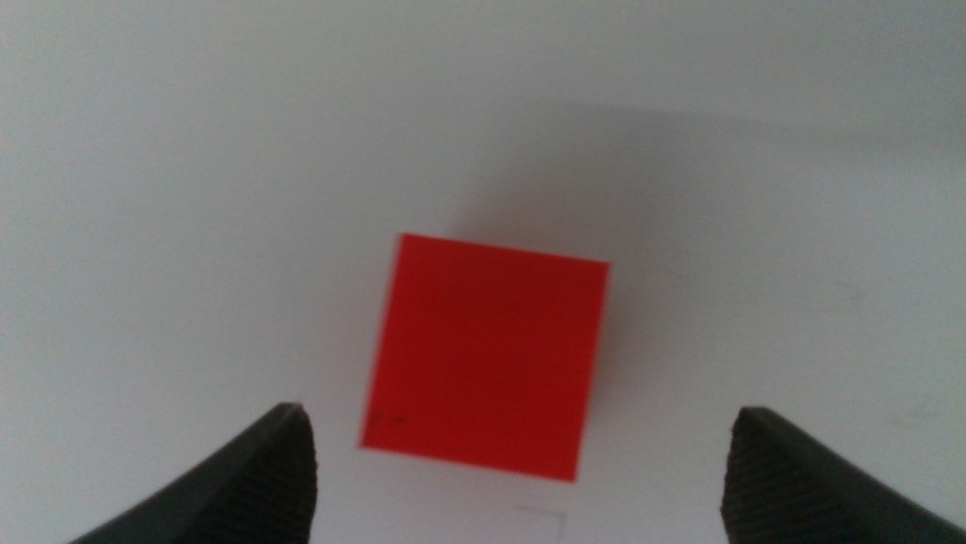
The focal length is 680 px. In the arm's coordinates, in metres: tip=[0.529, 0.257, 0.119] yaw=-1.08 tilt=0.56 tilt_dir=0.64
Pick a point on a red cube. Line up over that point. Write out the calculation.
Red cube: at (485, 364)
Spot straight below the gripper: (523, 449)
Error right in the picture ≈ -0.009 m
Error up in the picture ≈ 0.019 m
Picture right, in the arm's axes = (cos(yaw), sin(yaw)) = (cos(-1.08), sin(-1.08)) = (0.471, -0.882)
Picture up, in the arm's axes = (-sin(yaw), cos(yaw)) = (0.882, 0.471)
Move = error right × picture right + error up × picture up = -0.009 × (0.471, -0.882) + 0.019 × (0.882, 0.471) = (0.013, 0.017) m
New position = tip + move = (0.529, 0.257) + (0.013, 0.017) = (0.542, 0.274) m
Distance to move = √(0.013² + 0.017²) = 0.021 m
Lined up before moving (within 0.02 m)? 0.021 ≥ 0.02, so no
